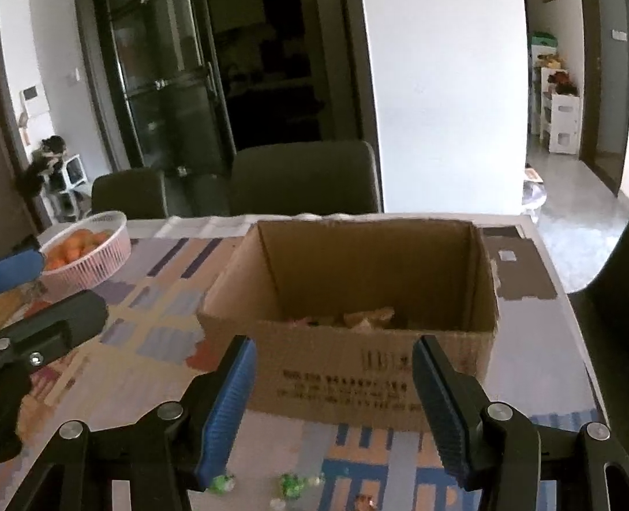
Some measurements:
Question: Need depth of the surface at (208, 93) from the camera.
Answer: 1.549 m.

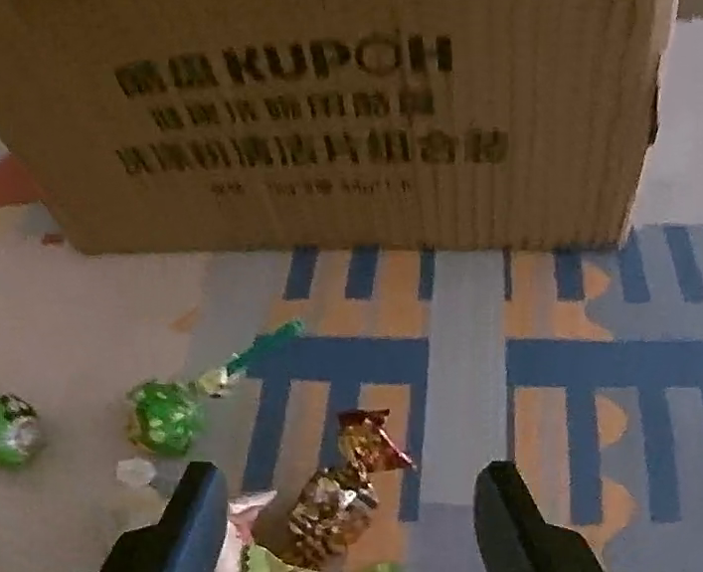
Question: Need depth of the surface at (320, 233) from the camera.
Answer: 0.229 m.

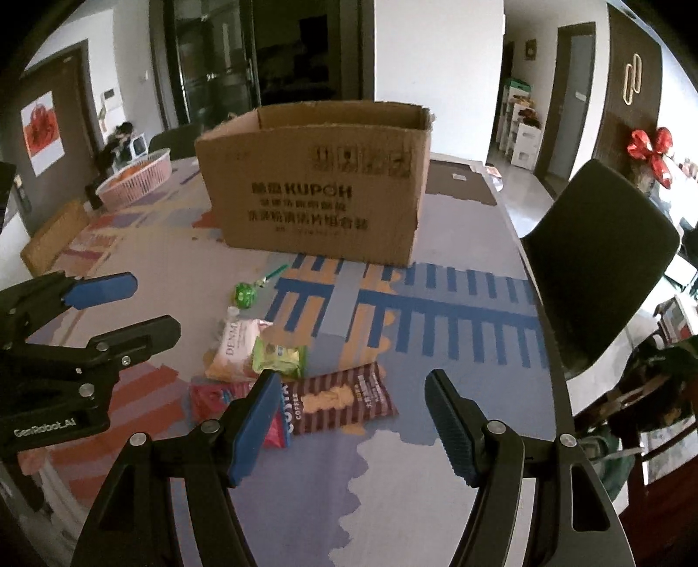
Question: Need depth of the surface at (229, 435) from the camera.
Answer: 0.069 m.

